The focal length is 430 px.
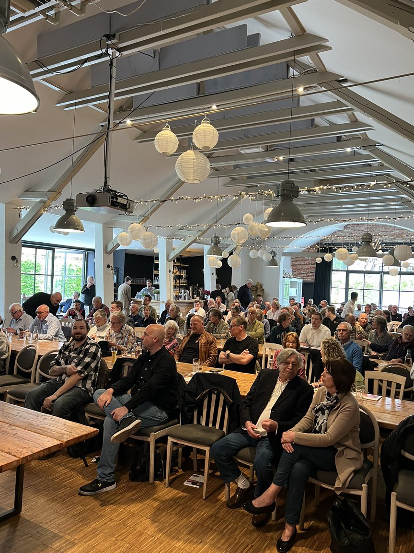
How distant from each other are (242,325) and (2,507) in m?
2.89

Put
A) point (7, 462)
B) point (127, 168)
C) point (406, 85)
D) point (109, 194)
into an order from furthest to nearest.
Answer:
point (127, 168) → point (109, 194) → point (406, 85) → point (7, 462)

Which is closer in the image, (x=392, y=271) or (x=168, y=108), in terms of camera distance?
(x=168, y=108)

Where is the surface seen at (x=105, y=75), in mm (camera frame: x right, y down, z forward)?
(-1487, -2954, 6287)

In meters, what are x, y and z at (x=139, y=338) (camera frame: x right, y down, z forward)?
(-0.88, 0.80, 5.54)

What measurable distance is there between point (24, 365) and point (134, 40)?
150 inches

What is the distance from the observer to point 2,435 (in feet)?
8.43

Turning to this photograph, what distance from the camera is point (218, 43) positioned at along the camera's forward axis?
16.8 feet

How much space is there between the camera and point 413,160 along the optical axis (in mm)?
6468

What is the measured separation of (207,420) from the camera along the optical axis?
3.84 m

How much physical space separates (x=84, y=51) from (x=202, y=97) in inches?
81.7

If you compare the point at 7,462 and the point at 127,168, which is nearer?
the point at 7,462

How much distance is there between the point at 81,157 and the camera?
820 centimetres

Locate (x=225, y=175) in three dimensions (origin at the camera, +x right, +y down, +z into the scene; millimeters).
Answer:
(483, -2562, 10870)

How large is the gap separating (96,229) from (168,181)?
2.56 metres

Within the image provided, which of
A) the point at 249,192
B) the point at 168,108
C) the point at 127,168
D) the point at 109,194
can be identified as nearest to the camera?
the point at 109,194

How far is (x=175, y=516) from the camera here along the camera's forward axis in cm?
311

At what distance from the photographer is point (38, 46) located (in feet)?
17.8

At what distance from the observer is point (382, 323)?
23.7 feet

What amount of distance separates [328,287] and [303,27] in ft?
51.0

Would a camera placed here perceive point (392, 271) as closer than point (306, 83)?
No

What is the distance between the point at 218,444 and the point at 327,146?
6629 millimetres

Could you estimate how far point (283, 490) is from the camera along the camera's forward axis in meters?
3.66
